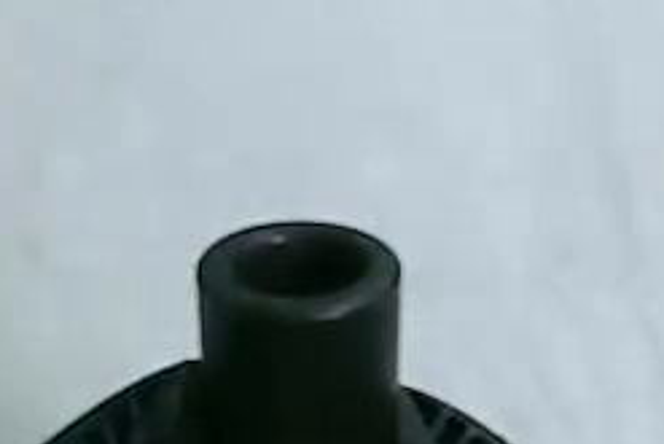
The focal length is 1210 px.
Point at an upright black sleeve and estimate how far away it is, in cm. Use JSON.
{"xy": [294, 318], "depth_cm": 11.8}
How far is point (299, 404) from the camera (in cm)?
12.2
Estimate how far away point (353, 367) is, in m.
0.122
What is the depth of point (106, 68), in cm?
25.8
